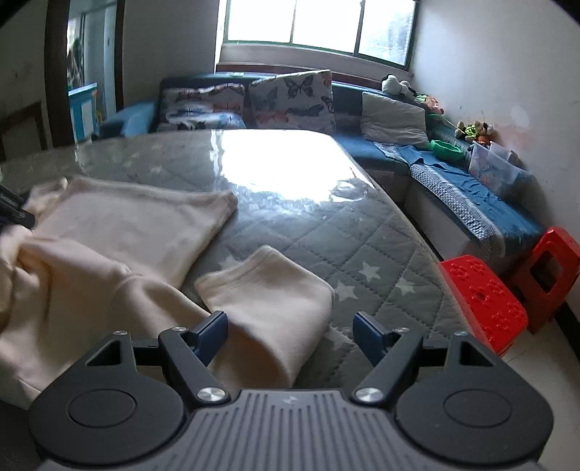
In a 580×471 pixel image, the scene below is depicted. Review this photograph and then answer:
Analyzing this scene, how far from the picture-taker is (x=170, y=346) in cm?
7.7

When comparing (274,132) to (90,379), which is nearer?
(90,379)

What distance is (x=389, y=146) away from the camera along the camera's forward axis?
5.595 feet

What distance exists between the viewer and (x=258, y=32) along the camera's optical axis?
1.94 metres

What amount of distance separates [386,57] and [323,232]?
300.0cm

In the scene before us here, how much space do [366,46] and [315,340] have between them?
305.2 cm

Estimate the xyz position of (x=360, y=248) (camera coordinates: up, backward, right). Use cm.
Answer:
(0.4, -26.4, 7.0)

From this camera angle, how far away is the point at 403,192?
1.58m

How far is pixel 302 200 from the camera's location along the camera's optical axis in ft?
1.07

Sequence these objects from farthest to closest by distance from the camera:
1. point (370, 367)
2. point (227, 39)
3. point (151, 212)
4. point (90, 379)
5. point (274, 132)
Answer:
point (227, 39), point (274, 132), point (151, 212), point (370, 367), point (90, 379)

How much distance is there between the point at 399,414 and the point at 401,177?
1684mm

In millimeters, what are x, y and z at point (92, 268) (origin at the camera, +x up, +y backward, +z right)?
(-11, -159, -147)

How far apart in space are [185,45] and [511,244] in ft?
7.91

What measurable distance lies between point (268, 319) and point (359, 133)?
2.02m

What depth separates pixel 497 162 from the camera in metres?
1.24

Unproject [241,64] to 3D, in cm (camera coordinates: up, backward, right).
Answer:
(155.9, -179.7, -41.0)

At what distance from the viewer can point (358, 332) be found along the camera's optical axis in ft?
0.38

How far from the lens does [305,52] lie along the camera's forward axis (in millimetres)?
2033

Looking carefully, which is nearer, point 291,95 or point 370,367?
point 370,367

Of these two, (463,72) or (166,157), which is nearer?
(166,157)

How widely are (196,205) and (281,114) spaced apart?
1660 millimetres

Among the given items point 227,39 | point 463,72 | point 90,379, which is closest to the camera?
point 90,379

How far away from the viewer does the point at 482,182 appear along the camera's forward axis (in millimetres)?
1392
